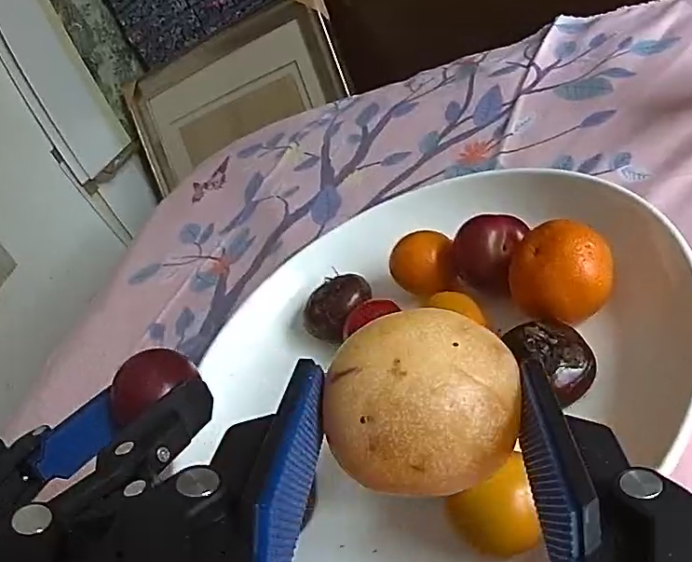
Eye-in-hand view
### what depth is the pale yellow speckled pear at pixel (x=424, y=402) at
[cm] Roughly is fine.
10 cm

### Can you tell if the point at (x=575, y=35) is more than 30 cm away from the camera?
yes

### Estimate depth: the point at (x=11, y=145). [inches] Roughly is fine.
48 in

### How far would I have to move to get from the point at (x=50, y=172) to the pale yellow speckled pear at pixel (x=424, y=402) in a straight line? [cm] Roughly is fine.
146 cm

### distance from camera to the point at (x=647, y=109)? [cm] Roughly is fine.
33 cm

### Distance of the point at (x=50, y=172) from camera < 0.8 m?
no

